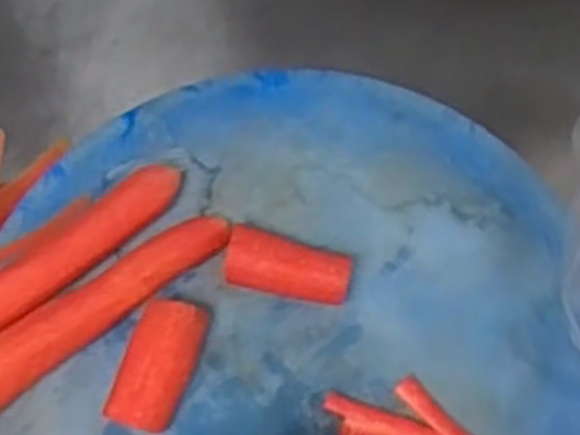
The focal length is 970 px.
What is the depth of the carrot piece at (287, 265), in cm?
59.7
